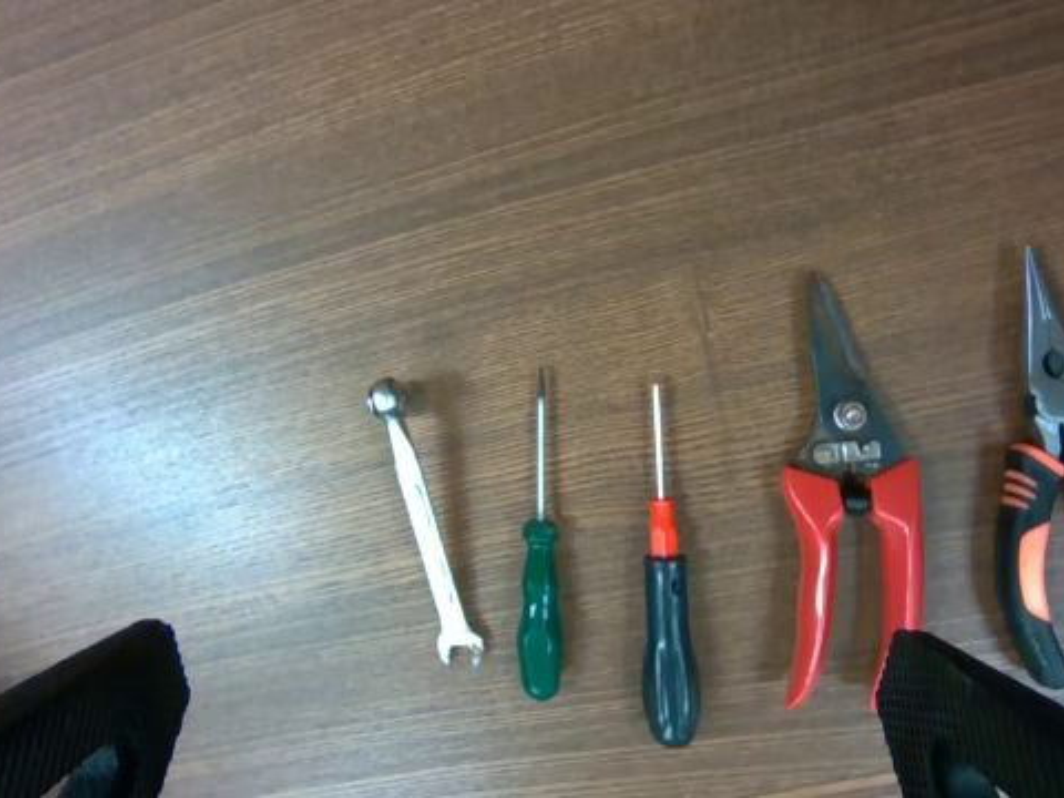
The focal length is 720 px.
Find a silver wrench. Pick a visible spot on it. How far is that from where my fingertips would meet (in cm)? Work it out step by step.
Where the fingertips would meet: at (528, 660), depth: about 9.5 cm
Silver wrench: at (386, 395), depth: about 29.0 cm
Ahead = object depth - fingertip depth = 29.0 - 9.5 = 19.5 cm
Right of the fingertips: about -5.7 cm
Down from the fingertips: about -3.5 cm
Distance = sqrt(ahead^2 + right^2 + down^2) = sqrt(19.5^2 + (-5.7)^2 + (-3.5)^2) = 20.6 cm
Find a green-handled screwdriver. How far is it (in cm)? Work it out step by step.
Location: (539, 632)
Opposite edges: (539, 371), (539, 699)
Span in pixels = 699 - 371 = 328 px
Actual span: about 13.7 cm
Distance = focal length * actual span / span in pixels = 720 * 13.7 / 328 = 30.1 cm
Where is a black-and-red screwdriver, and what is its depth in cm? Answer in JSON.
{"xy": [672, 672], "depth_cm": 28.4}
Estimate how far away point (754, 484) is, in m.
0.30
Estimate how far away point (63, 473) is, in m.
0.35
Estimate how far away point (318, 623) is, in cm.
32.7
